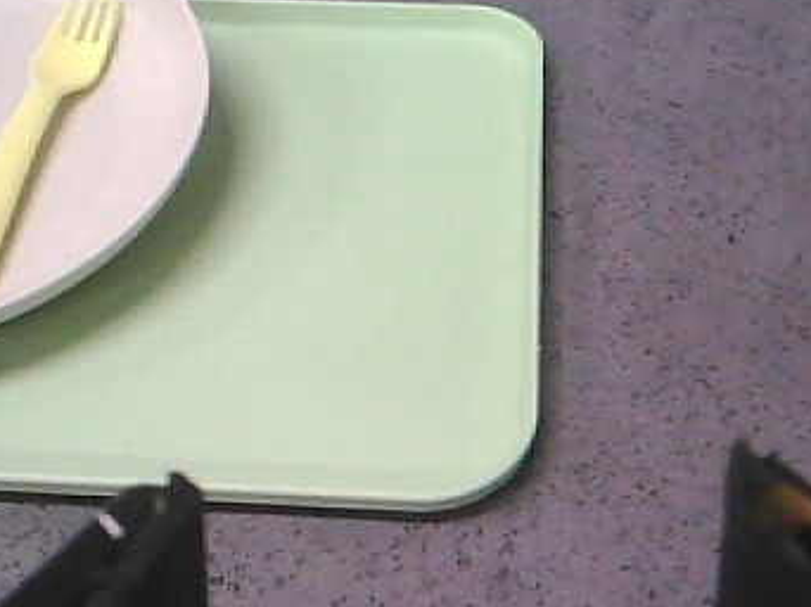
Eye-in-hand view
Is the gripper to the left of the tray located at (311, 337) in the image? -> No
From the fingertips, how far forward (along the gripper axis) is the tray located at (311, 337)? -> 26 cm
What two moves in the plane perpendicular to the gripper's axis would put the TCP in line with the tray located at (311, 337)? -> Left 5 cm, then down 10 cm
